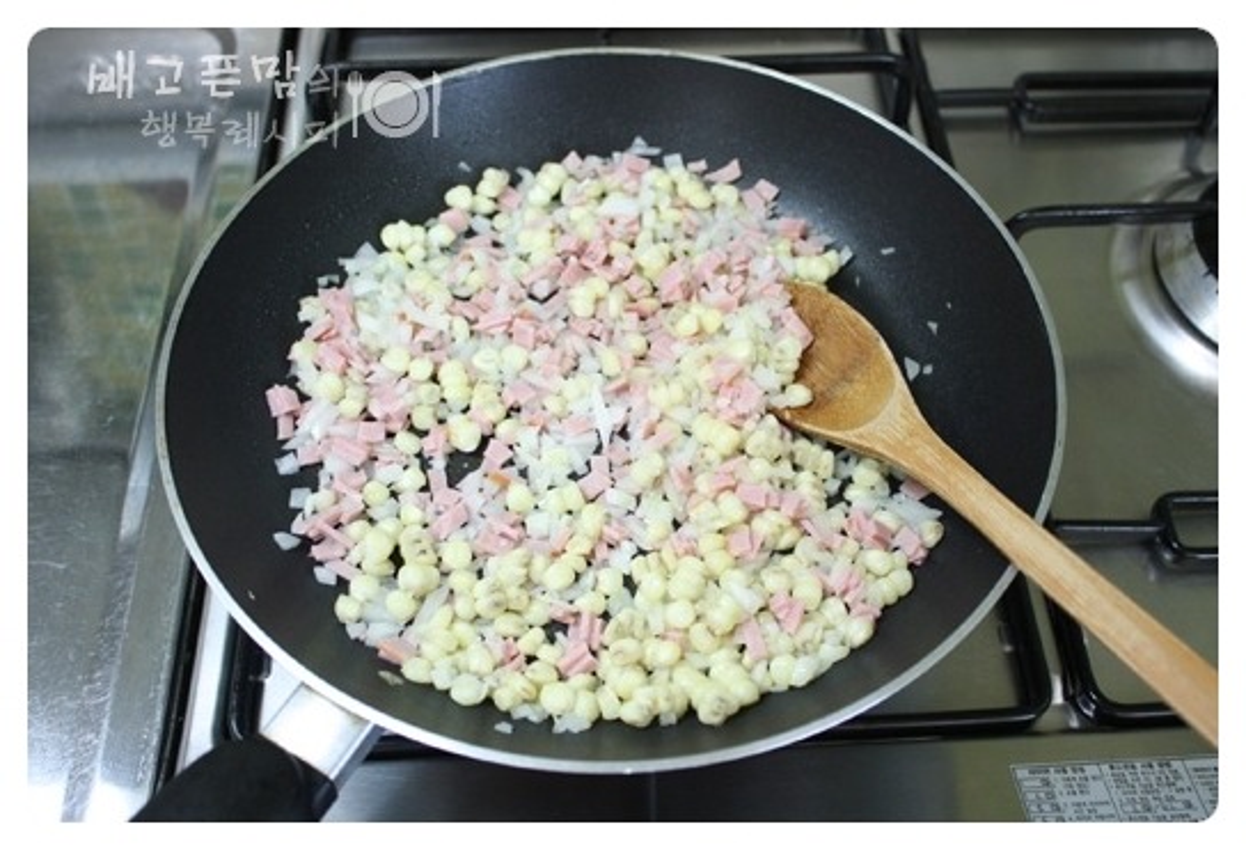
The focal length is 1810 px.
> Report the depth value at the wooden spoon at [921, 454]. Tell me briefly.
Close to 53.9 centimetres.
